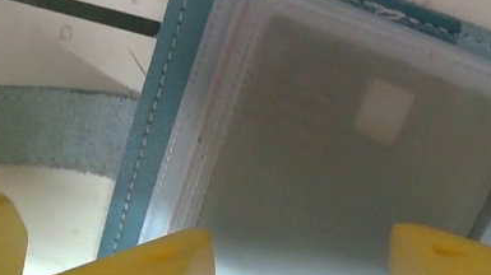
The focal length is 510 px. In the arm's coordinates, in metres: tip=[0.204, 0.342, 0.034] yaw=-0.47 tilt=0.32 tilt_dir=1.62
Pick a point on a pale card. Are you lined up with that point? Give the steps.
Pale card: at (392, 166)
Going straight down, the gripper lands at: (310, 217)
Gap right in the image ≈ 0.017 m
Gap up in the image ≈ 0.012 m
Image right, in the arm's axes = (cos(yaw), sin(yaw)) = (cos(-0.47), sin(-0.47)) = (0.892, -0.453)
Image up, in the arm's axes = (-sin(yaw), cos(yaw)) = (0.453, 0.892)
Move = gap right × image right + gap up × image up = 0.017 × (0.892, -0.453) + 0.012 × (0.453, 0.892) = (0.021, 0.003) m
Target = tip + move = (0.204, 0.342) + (0.021, 0.003) = (0.225, 0.345) m
Length of the move = √(0.021² + 0.003²) = 0.021 m
Lined up (within 0.02 m)? 0.021 ≥ 0.02, so no
